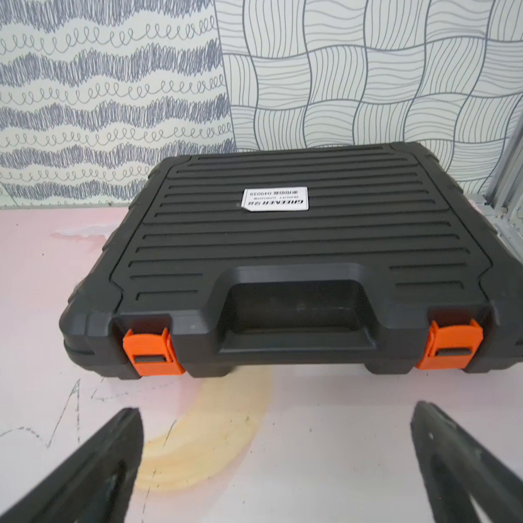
For my lab report, what is the width of the black case (cm)? Digits only.
34.2
From where this photo was taken, how far away is the black case (cm)? Digits only.
23.8
